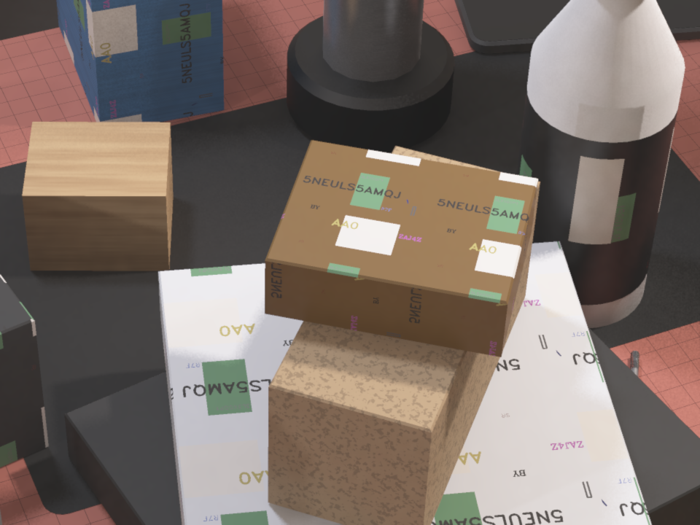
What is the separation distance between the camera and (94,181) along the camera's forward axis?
0.893m

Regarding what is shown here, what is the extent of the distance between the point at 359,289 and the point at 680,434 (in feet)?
0.603

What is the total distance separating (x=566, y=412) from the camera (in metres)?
0.784

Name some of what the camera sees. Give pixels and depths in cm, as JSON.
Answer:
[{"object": "box", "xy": [401, 248], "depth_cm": 71.3}]

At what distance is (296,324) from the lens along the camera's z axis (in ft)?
2.676

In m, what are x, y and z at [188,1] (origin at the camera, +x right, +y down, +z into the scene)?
(-0.078, -0.127, 0.953)

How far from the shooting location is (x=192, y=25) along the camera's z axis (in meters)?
0.964

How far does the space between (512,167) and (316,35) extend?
12.0cm

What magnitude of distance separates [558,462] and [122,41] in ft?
1.075

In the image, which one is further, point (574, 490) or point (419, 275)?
point (574, 490)

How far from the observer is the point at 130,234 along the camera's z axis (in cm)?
90.3

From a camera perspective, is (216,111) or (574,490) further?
(216,111)

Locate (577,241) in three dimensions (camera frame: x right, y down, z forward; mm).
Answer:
(100, -9, 864)

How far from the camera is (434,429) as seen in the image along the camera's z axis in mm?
691

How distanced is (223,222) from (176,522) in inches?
8.25

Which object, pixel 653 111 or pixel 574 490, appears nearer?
pixel 574 490

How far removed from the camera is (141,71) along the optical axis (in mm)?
972

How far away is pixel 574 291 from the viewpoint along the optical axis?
836 mm
